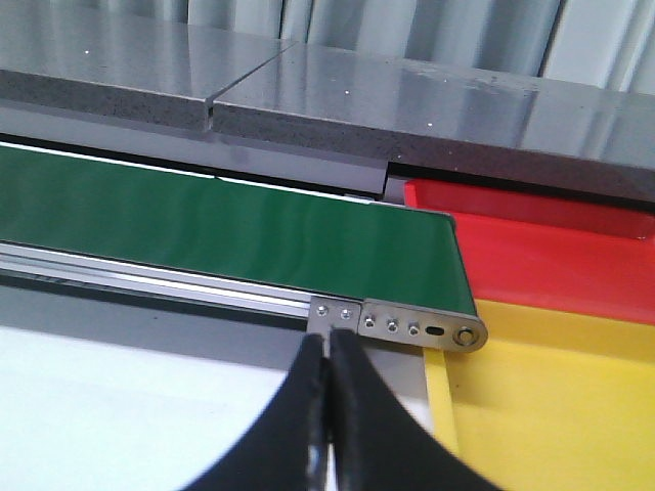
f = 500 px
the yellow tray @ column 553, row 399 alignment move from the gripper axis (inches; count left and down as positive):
-6, 6
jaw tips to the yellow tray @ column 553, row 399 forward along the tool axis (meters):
0.20
